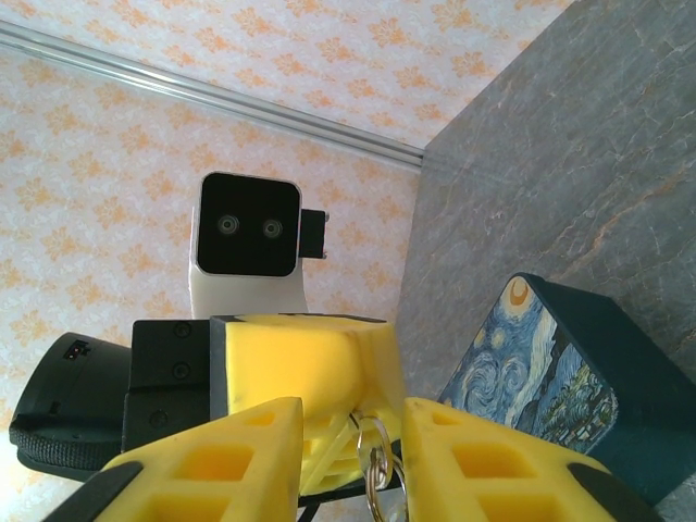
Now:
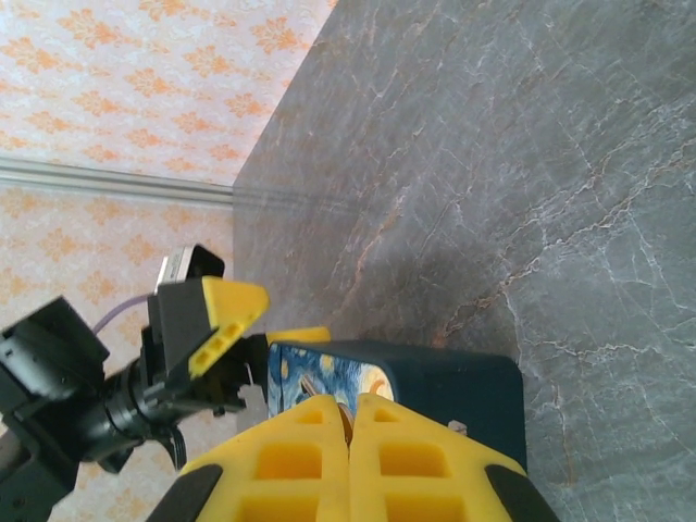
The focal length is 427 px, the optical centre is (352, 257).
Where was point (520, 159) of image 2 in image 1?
out of view
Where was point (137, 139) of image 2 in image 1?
[355, 89]
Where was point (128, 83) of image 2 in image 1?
[370, 31]
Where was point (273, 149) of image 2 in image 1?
[491, 111]
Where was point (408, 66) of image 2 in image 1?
out of view
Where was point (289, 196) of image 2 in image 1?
[507, 158]
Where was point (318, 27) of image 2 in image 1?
out of view
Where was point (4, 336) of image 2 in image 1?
moved
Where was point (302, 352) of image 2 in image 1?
moved
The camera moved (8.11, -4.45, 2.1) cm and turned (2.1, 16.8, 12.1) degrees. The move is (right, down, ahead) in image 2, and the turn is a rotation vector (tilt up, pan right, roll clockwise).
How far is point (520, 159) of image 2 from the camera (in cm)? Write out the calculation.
In image 1: out of view, so can't triangulate
Depth ≈ 21.4 cm
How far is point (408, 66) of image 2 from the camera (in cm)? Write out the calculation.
In image 1: out of view, so can't triangulate
Depth ≈ 30.5 cm
